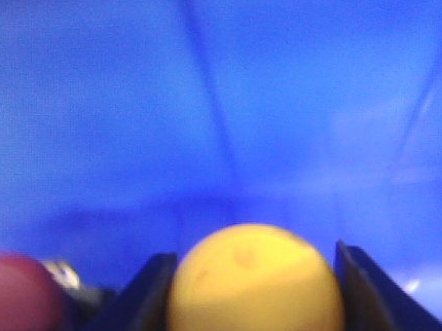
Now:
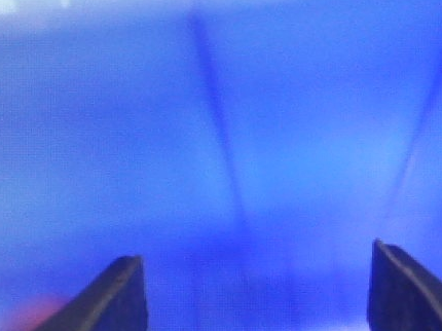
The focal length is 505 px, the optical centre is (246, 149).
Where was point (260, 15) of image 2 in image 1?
out of view
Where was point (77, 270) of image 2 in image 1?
[34, 210]
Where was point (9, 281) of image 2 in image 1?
out of view
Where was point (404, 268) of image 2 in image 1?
on the gripper
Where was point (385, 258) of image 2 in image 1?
on the gripper
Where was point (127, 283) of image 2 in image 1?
on the gripper
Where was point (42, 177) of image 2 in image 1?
out of view
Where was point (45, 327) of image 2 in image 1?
on the gripper
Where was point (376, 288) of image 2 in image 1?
on the gripper
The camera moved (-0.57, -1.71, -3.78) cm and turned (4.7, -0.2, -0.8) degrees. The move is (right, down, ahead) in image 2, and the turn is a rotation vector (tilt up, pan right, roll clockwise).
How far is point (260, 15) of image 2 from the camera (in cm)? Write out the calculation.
Same point in image 1: out of view, so can't triangulate
Estimated depth ≈ 12.2 cm
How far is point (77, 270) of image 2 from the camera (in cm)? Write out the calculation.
Same point in image 1: (34, 210)
Lens distortion: small
With the camera's turn undone = (34, 210) rotated by (-4.7, 0.2, 0.8) degrees = (32, 249)
Shift in x = 32 - 77 = -45 px
Pixels from centre = 32 - 246 = -214 px
Depth = (focal length · move right - pixels from centre · move ahead) / shift = (505 · (-0.57) - (-214) · (-3.78)) / (-45) = (-287.85 - 808.92) / (-45) = -1096.77 / (-45) = 24.4 cm
